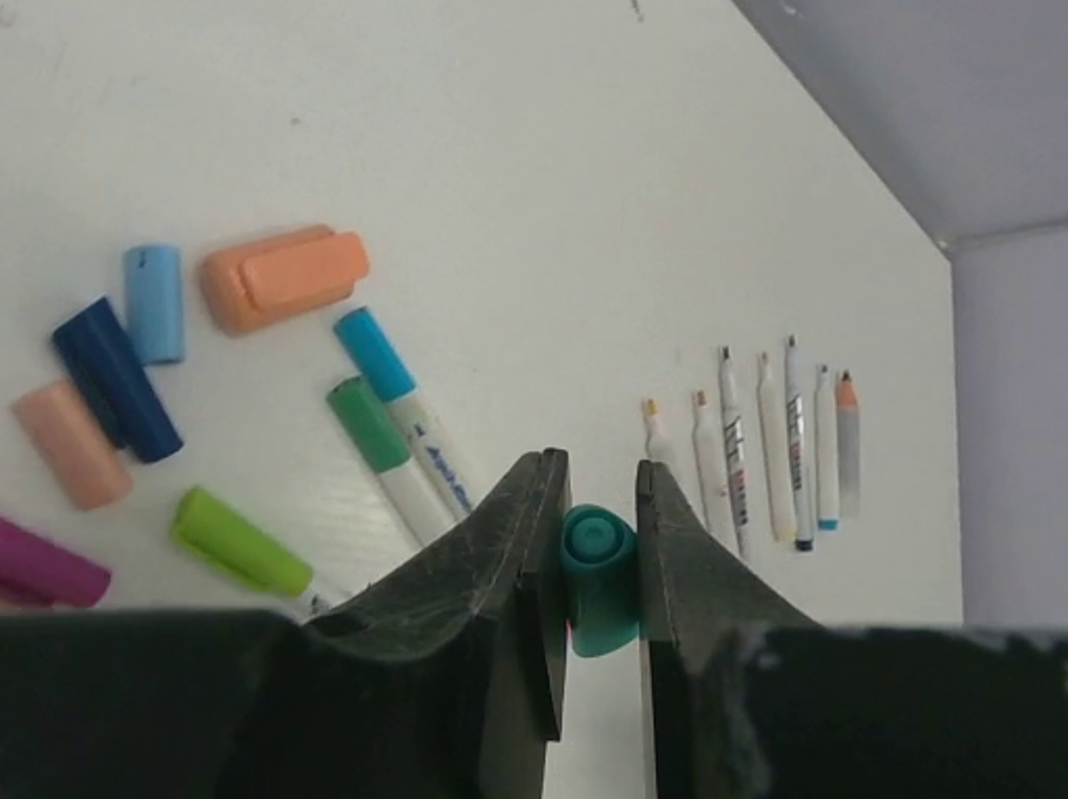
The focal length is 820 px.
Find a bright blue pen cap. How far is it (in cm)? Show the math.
Pixel: (155, 313)
Edge pixels: (151, 244), (156, 362)
Apparent size = √((156 − 151)² + (362 − 244)²) = 118 px
Physical size ≈ 3.0 cm
Distance = focal length × physical size ÷ apparent size = 820 × 3.0 ÷ 118 = 20.8 cm
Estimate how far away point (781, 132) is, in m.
0.550
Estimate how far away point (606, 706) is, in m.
0.346
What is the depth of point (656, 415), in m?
0.391
